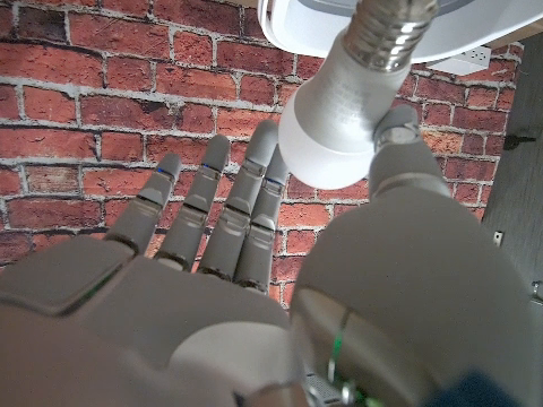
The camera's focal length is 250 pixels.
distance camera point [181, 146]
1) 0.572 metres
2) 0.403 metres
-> 1) 0.572 metres
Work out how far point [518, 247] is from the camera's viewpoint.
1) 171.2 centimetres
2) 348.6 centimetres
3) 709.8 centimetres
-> 1) 171.2 centimetres
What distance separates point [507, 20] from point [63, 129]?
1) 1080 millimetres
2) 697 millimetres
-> 2) 697 millimetres
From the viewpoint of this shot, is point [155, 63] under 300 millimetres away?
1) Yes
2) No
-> 2) No
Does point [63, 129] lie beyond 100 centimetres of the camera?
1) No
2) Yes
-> 1) No
